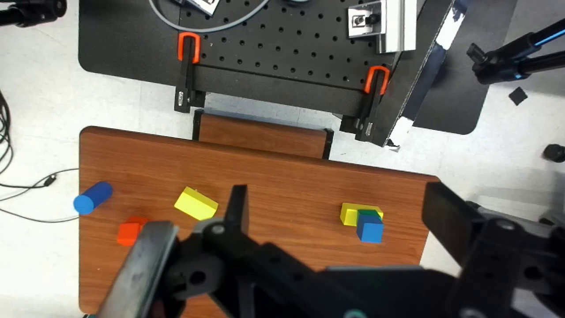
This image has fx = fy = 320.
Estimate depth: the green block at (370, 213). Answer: Roughly 19.4 in from the viewpoint.
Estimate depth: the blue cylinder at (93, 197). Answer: Roughly 19.0 in from the viewpoint.
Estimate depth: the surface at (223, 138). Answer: Roughly 45.9 in from the viewpoint.
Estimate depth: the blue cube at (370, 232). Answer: Roughly 18.0 in from the viewpoint.
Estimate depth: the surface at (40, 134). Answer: Roughly 50.1 in from the viewpoint.
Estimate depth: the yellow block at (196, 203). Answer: Roughly 19.2 in from the viewpoint.
